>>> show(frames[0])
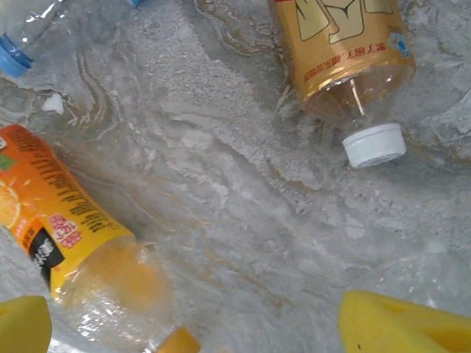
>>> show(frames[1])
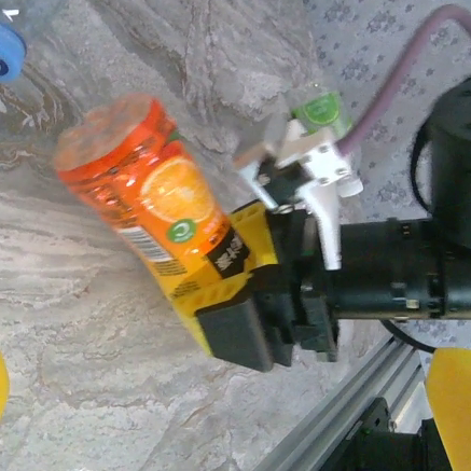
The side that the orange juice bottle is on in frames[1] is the left.
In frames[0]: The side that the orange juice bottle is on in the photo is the left.
